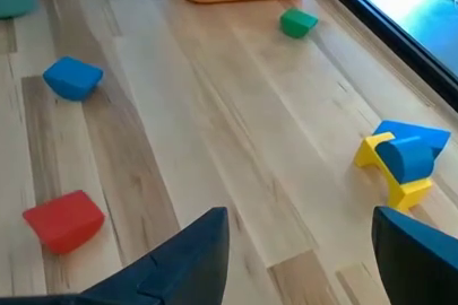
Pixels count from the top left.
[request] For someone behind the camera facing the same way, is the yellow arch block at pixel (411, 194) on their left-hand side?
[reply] no
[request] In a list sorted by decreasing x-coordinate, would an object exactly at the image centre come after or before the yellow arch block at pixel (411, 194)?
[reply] after
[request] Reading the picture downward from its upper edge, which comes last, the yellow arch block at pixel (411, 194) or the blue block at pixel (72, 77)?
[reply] the yellow arch block
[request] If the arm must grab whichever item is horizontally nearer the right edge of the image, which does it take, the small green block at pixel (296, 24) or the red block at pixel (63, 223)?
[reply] the small green block
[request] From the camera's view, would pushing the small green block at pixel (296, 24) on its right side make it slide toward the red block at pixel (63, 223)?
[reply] yes
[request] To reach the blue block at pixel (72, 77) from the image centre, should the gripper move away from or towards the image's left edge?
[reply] towards
